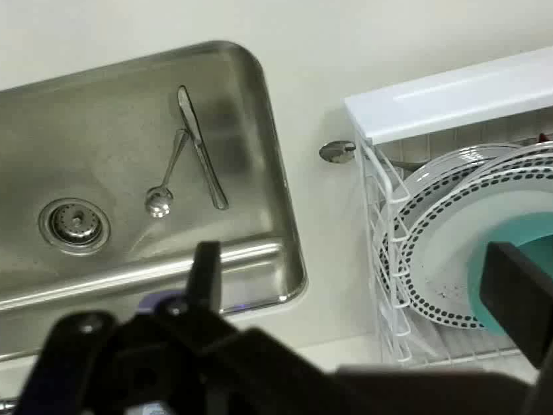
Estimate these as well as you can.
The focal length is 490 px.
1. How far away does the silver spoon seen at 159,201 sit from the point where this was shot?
The camera is 77.9 centimeters from the silver spoon seen at 159,201.
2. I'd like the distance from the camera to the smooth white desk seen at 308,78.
Somewhere near 54.6 centimeters.
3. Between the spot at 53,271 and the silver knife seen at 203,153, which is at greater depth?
The spot at 53,271 is further.
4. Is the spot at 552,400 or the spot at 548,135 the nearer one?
The spot at 552,400 sits closer.
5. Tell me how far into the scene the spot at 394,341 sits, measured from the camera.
Depth: 65.6 centimeters.
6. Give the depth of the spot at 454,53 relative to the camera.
About 54.8 centimeters.
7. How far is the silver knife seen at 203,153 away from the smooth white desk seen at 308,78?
24.6 centimeters
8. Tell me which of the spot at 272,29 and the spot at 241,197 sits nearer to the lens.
The spot at 272,29, it seems.
